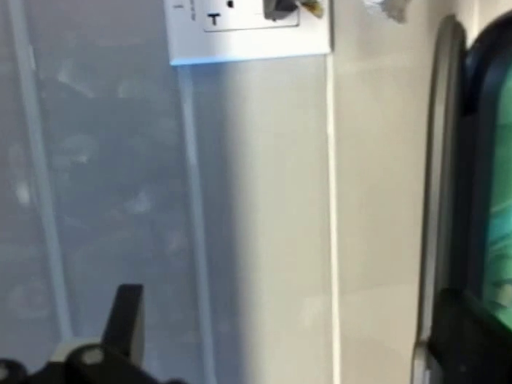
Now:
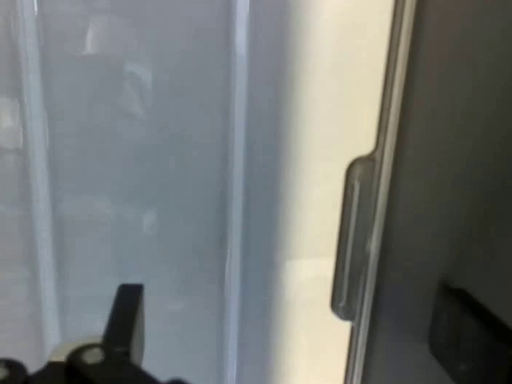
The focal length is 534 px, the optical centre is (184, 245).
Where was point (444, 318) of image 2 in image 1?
on the gripper
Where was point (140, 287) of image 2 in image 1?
on the gripper
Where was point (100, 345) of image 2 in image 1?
on the gripper
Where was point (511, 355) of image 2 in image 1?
on the gripper
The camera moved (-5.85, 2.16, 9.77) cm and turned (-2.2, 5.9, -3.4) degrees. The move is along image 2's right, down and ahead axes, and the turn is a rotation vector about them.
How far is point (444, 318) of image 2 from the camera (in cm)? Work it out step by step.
Match in image 1: it moves with the camera, so can't triangulate
Depth ≈ 15.2 cm
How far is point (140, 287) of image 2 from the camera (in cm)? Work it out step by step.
Match in image 1: it moves with the camera, so can't triangulate
Depth ≈ 15.0 cm
